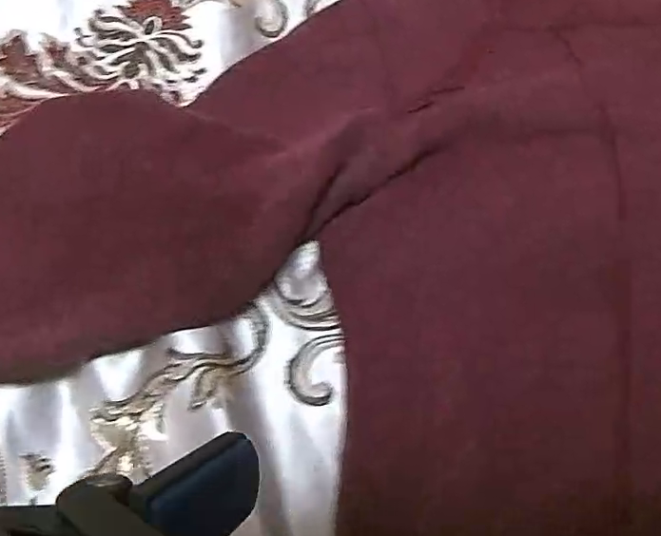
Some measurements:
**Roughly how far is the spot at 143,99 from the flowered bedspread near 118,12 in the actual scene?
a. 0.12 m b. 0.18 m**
a

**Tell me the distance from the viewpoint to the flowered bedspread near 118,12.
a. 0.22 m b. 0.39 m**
b

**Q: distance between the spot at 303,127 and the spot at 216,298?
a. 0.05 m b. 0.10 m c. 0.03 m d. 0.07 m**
b

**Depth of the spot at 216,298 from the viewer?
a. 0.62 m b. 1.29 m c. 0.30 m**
c

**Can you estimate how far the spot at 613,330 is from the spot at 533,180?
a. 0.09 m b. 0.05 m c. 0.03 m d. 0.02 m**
a

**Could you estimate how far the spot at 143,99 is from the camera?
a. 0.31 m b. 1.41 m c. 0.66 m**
a

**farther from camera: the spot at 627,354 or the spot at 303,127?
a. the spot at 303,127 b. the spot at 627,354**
a

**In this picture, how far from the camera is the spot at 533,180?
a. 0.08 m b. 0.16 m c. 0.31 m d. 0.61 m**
c

